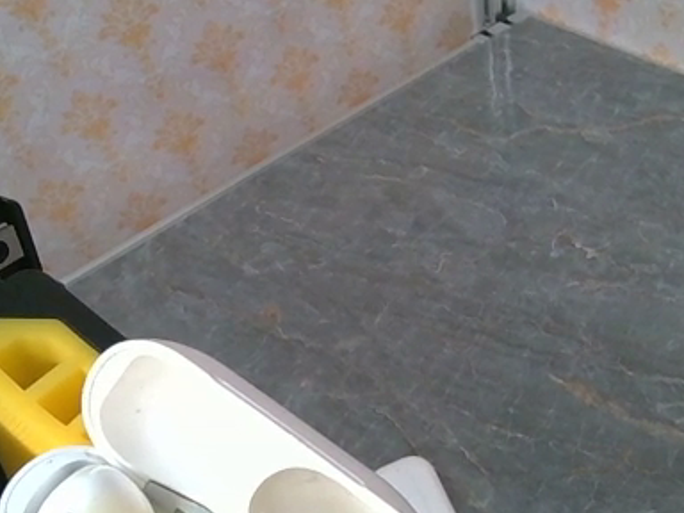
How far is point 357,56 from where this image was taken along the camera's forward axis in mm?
800

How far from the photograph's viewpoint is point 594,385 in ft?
1.477

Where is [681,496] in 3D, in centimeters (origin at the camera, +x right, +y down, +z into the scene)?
(19.0, 13.4, 38.9)

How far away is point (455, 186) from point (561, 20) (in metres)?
0.295

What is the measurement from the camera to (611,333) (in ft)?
1.562

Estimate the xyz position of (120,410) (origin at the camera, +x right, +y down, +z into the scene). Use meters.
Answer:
(-0.034, 0.023, 0.102)

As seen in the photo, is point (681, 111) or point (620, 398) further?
point (681, 111)

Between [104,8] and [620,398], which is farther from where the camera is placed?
[104,8]

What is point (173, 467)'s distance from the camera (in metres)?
0.099

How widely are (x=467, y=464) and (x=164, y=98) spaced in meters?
0.467

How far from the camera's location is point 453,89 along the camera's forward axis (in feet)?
2.380

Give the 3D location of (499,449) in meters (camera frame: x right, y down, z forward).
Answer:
(0.098, 0.121, 0.431)

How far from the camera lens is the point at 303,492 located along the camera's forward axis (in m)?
0.095

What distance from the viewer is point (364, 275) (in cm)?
56.5

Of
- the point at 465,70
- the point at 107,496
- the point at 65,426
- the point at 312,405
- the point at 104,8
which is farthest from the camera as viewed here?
the point at 465,70

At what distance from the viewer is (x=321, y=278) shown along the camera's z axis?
0.574 metres

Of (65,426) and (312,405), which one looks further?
(312,405)

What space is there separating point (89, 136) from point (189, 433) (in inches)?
24.88

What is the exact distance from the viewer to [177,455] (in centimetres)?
9.9

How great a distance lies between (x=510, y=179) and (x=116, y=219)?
0.403 meters

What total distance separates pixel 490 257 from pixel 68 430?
1.520 feet

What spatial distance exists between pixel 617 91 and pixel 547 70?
76mm

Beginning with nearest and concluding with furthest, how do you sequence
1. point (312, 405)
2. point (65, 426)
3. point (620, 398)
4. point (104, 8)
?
point (65, 426) → point (620, 398) → point (312, 405) → point (104, 8)
